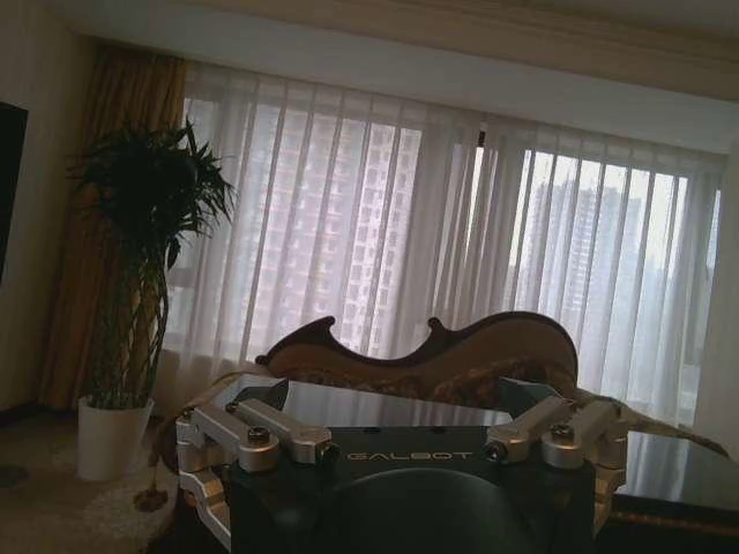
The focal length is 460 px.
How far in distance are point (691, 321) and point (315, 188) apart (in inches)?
106.59

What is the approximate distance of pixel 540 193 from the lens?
10.079ft

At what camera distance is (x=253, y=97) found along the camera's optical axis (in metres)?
2.96

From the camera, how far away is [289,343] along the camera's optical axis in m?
2.34

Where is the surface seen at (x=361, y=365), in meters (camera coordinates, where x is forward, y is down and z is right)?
(2.319, 0.423, -0.052)

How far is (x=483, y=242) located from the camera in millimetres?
3049

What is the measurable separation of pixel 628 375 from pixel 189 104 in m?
3.44

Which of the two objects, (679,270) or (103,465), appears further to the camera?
(679,270)

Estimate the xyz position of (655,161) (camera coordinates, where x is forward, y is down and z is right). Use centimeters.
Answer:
(310.8, -83.5, 194.8)

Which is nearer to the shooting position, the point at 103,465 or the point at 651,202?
the point at 103,465

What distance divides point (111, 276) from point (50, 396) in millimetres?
814

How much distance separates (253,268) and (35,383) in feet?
4.83

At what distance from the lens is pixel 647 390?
3074mm

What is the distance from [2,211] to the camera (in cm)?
198.3

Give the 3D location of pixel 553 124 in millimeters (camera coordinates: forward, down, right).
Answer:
(3078, -1076, 1233)

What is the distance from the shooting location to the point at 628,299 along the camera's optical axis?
3075 mm

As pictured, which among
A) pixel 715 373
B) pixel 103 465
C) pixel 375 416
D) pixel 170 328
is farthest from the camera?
pixel 170 328

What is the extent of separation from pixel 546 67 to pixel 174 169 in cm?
180.5

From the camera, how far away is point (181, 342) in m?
2.94

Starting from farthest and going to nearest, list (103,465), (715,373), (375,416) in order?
1. (715,373)
2. (103,465)
3. (375,416)

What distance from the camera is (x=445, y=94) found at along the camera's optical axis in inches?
105.14

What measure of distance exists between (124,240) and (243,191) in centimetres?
94.9

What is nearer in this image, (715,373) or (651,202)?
(715,373)
